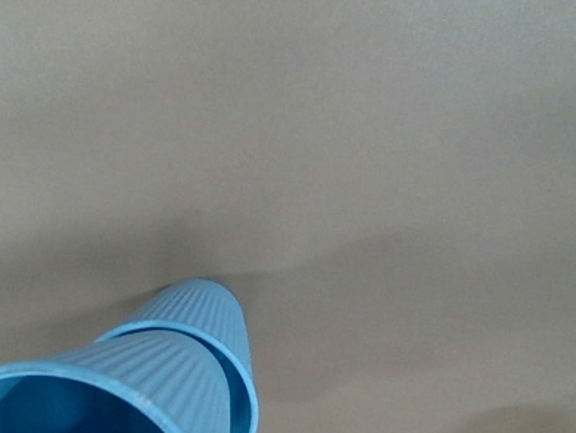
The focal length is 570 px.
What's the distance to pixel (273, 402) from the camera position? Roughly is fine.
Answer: 35 centimetres
